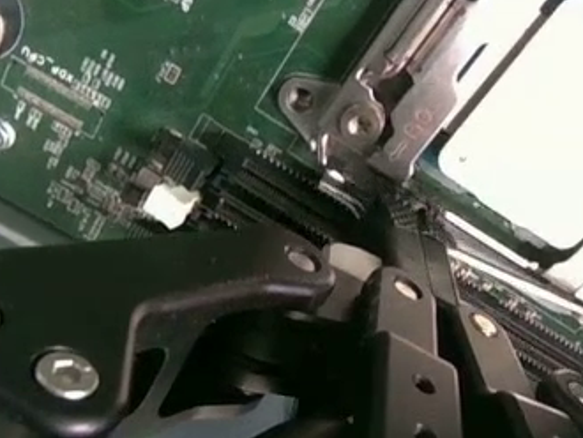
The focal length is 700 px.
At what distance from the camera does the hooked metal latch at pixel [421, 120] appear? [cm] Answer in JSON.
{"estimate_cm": 14.1}

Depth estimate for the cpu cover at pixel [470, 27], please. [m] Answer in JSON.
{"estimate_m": 0.131}

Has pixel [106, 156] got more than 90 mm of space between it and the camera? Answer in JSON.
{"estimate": true}

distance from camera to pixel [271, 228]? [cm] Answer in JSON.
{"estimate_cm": 11.5}

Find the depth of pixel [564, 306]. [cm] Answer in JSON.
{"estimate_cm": 16.4}

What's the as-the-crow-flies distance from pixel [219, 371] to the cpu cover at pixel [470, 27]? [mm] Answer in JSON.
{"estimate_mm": 77}

